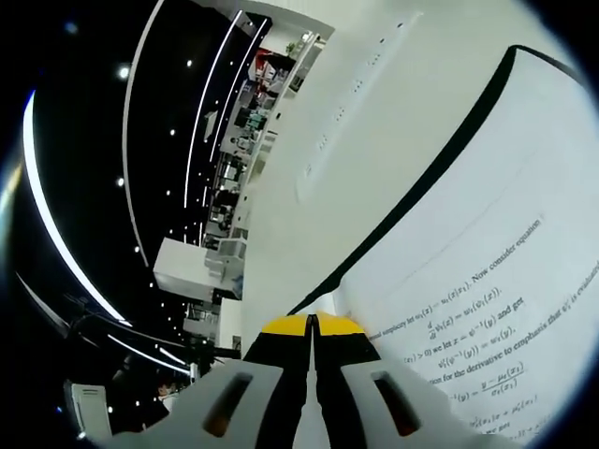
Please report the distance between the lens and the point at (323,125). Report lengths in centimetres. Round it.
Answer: 25 centimetres
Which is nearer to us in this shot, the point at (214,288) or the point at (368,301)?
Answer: the point at (368,301)
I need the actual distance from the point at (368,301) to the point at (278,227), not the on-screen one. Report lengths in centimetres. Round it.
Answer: 27 centimetres
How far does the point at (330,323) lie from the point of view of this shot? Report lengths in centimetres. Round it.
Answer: 9 centimetres
